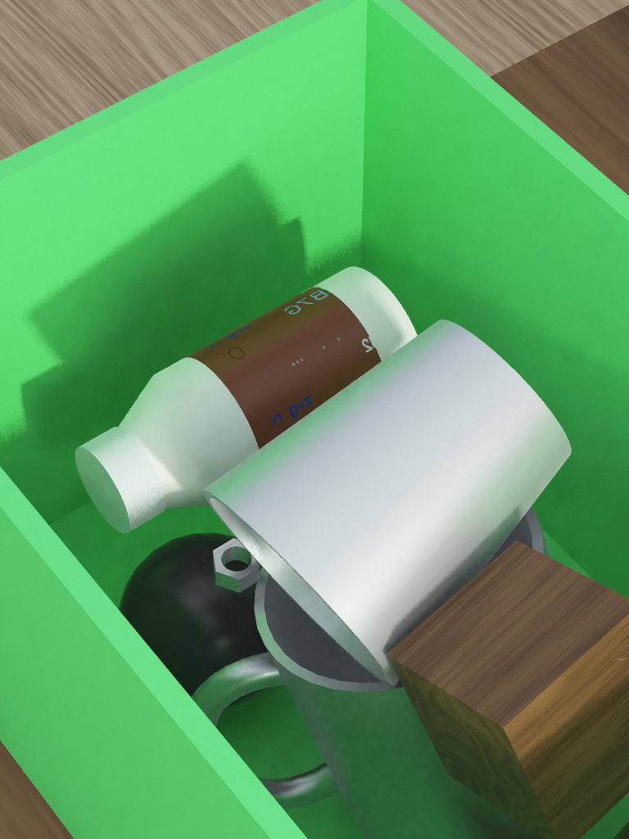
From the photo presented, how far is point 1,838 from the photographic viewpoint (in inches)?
26.44

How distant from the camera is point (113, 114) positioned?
626 millimetres

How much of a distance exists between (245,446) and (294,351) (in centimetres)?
3.4

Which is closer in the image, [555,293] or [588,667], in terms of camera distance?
[588,667]

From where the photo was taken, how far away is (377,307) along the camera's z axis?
0.67 m

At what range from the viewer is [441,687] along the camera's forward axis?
1.752 ft

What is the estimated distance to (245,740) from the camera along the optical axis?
68.7 centimetres

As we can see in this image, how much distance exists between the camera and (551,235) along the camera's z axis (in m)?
0.64

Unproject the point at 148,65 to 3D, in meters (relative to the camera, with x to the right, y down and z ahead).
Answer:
(-0.163, -0.346, 2.091)

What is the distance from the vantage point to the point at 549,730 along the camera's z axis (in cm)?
52.4

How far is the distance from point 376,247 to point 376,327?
0.269 feet

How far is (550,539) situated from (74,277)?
19.3 cm

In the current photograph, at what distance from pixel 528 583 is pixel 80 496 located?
233mm

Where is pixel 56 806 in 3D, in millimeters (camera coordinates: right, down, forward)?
(-80, 121, 666)

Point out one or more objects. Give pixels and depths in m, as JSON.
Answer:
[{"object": "cup", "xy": [395, 489], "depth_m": 0.552}]

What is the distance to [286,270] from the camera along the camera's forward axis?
72.9 centimetres

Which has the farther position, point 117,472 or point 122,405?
point 122,405

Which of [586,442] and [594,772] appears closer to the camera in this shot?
[594,772]
